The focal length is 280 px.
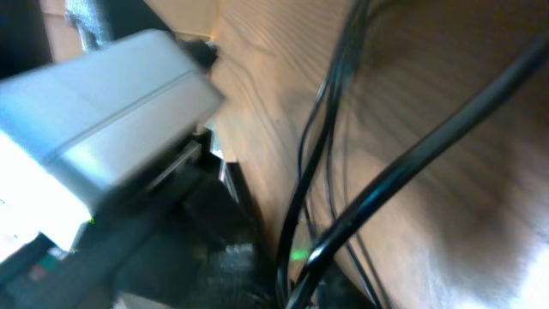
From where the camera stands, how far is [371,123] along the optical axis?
0.173 metres

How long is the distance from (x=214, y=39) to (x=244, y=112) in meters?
0.350

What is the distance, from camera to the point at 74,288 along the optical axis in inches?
3.14

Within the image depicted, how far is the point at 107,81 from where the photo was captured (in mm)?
52

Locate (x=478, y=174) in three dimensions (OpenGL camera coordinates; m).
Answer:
(0.085, -0.009, -0.114)

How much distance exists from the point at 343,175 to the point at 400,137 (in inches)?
2.29

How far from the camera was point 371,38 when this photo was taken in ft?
0.566

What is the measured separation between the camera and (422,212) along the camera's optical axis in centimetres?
13.9

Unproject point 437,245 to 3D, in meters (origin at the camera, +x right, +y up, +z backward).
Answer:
(0.079, -0.044, -0.131)

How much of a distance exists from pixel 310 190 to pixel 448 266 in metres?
0.132

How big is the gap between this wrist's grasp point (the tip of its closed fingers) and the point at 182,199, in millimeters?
41

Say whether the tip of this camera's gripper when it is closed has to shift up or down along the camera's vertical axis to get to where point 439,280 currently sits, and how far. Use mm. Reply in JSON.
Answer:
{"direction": "down", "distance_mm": 25}

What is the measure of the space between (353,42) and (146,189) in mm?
159

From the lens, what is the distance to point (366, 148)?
0.583 feet

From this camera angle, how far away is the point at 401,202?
0.152 meters

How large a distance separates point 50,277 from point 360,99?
0.175m

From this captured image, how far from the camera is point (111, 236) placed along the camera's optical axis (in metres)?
0.092

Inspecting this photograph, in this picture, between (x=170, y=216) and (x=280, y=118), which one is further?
(x=280, y=118)

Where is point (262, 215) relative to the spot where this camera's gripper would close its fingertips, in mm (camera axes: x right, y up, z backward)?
(-13, -48, -272)

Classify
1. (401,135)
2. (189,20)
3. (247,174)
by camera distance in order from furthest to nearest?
(189,20)
(247,174)
(401,135)

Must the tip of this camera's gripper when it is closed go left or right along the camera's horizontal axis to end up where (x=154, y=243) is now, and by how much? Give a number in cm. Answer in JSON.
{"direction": "left", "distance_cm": 4.0}

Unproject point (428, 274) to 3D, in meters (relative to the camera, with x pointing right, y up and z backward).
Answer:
(0.077, -0.060, -0.136)

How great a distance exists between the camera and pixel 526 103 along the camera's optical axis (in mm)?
99

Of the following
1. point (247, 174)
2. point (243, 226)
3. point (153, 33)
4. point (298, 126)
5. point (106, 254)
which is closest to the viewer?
point (153, 33)

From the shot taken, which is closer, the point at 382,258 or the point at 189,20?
the point at 382,258

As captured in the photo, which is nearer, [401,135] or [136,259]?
[136,259]

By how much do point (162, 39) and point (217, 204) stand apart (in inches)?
2.76
